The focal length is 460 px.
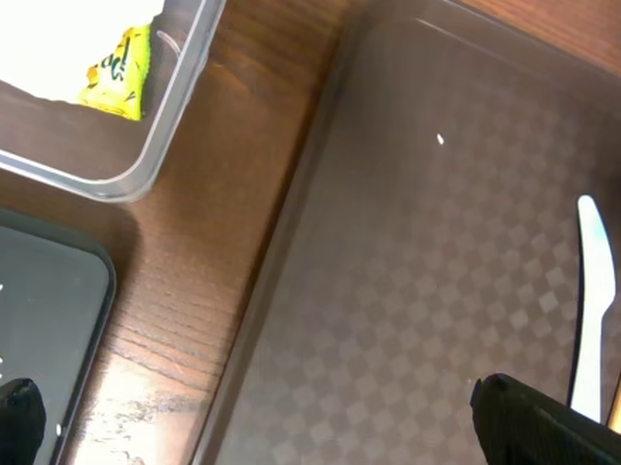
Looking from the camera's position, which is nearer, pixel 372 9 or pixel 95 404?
pixel 95 404

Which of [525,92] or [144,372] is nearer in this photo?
[144,372]

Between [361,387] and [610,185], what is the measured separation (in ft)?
0.739

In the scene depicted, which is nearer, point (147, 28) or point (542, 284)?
point (147, 28)

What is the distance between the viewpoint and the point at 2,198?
0.786 ft

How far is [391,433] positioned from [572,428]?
0.230 meters

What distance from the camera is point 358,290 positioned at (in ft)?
0.945

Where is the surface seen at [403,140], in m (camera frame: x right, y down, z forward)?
(0.059, -0.059, 0.305)

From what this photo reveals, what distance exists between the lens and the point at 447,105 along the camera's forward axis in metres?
0.315

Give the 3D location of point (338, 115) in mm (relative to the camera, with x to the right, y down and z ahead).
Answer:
(17, -74, 295)

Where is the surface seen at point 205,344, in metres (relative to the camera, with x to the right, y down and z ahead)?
(-0.062, 0.065, 0.263)

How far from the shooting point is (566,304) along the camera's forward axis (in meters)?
0.324

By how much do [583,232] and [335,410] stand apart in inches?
8.10

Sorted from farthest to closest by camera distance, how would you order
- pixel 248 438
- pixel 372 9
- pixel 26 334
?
pixel 372 9, pixel 248 438, pixel 26 334

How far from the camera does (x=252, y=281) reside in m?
0.273

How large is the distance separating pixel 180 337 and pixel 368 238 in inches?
5.09

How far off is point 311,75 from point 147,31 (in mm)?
103

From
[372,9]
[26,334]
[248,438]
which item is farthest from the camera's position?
[372,9]

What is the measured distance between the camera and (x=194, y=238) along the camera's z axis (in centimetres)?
26.6

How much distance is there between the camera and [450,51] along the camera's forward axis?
1.049 feet

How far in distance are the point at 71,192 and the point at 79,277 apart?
4.9 cm

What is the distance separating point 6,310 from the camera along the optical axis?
9.11 inches

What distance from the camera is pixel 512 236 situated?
31.9 cm
